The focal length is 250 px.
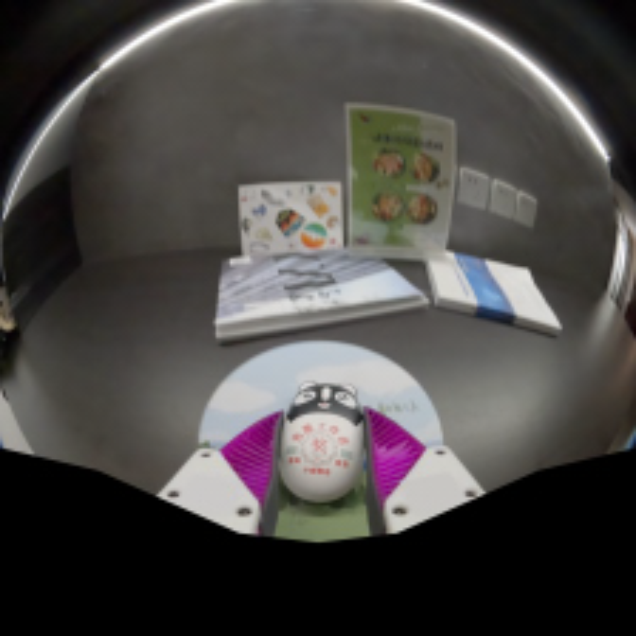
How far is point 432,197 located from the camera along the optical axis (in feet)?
1.328

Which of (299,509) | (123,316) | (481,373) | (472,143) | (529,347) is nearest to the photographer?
(299,509)

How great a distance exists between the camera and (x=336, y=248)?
1.680 ft

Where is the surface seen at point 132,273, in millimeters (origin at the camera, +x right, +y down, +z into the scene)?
(-451, -105, 466)

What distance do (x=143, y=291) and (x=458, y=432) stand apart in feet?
1.806

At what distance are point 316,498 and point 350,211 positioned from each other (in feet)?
1.470

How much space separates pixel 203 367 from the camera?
0.258 metres

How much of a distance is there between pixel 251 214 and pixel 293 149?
0.167 metres

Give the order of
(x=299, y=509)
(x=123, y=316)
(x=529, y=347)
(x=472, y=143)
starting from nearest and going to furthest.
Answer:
(x=299, y=509) → (x=529, y=347) → (x=123, y=316) → (x=472, y=143)

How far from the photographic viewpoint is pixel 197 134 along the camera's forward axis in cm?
38.7

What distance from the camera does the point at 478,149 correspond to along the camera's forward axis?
1.242ft

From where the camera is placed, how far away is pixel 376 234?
0.462m

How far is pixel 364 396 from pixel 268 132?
51.4 cm

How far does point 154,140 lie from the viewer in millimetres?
373

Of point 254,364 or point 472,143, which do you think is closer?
point 254,364

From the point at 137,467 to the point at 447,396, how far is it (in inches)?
12.64

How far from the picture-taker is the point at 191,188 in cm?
46.6

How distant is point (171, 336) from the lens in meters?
0.299

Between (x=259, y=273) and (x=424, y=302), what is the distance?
10.75 inches

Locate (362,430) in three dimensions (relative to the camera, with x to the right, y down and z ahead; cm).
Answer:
(2.7, 7.1, 14.3)

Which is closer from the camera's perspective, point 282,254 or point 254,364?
point 254,364

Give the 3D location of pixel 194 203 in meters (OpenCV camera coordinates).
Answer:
(-0.292, -0.269, 0.487)

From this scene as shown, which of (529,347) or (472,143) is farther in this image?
(472,143)
